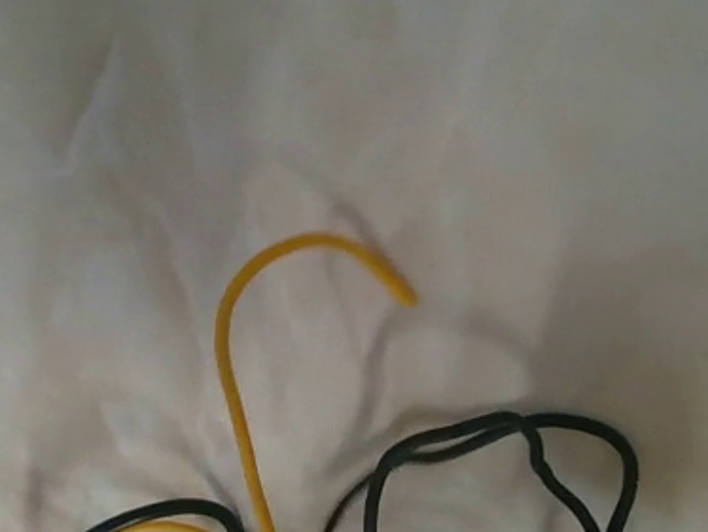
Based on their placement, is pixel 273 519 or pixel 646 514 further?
pixel 273 519

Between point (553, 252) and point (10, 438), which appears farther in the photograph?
point (10, 438)

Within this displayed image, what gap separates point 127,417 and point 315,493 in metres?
0.037

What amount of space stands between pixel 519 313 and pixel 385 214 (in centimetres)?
2.2

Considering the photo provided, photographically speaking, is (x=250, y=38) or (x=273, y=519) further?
(x=273, y=519)

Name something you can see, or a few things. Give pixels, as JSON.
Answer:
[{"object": "yellow cable", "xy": [235, 417]}]

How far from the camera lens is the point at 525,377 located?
98mm

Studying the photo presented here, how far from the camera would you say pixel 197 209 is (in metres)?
0.110

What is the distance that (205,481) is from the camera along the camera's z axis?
12.9 centimetres

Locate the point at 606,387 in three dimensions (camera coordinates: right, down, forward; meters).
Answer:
(0.032, 0.016, 0.093)

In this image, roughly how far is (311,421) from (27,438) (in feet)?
0.214

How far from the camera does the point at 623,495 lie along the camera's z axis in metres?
0.096

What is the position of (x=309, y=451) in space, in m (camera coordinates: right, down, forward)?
(-0.007, 0.030, 0.117)

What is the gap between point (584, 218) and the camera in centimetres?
8.8

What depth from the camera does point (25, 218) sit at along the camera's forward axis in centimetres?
12.4

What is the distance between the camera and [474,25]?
86mm

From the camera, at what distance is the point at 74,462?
0.142 meters

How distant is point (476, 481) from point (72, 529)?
9.0 centimetres
